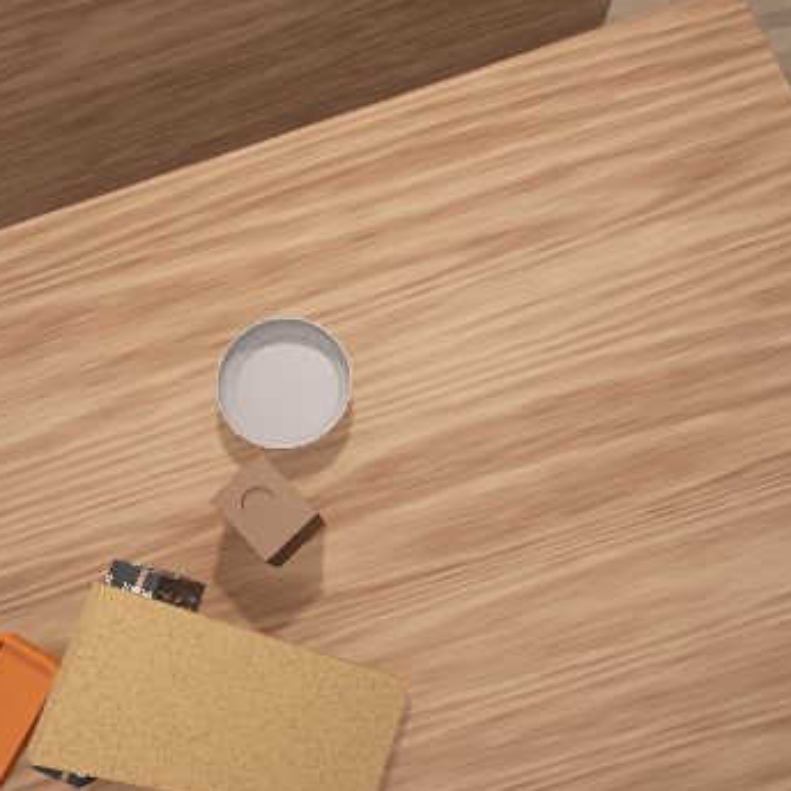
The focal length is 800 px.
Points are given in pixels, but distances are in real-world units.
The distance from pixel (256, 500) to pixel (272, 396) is 10.9 centimeters.
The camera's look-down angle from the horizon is 74 degrees.
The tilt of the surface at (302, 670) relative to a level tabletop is 37 degrees.
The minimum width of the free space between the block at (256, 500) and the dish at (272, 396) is 1.1 centimeters.
